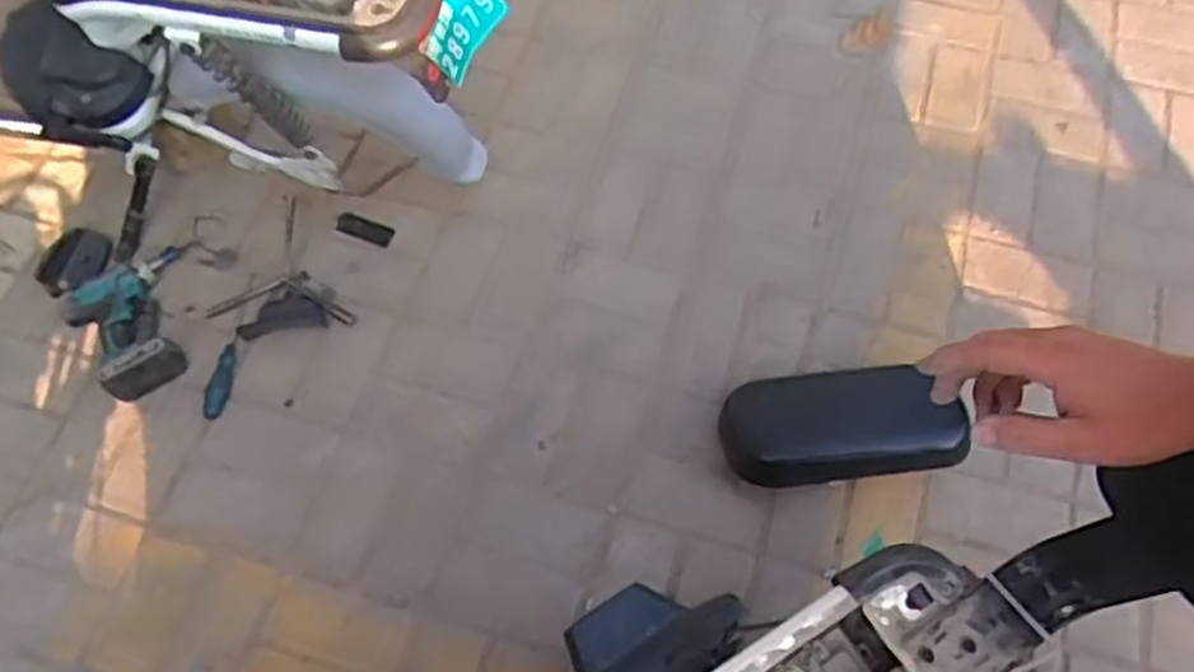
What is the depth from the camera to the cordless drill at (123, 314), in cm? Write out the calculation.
Edges: (61, 317), (183, 249)
Actual size across the view ≈ 20.3 cm
Size in the image = √((183 − 61)² + (317 − 249)²) = 140 px
Focal length ≈ 890 px
Depth = focal length × actual size ÷ size in the image = 890 × 20.3 ÷ 140 = 129.1 cm
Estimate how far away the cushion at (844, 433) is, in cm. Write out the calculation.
Edges: (719, 440), (967, 410)
Actual size across the view ≈ 33.0 cm
Size in the image = √((967 − 719)² + (440 − 410)²) = 250 px
Depth = focal length × actual size ÷ size in the image = 890 × 33.0 ÷ 250 = 117.5 cm
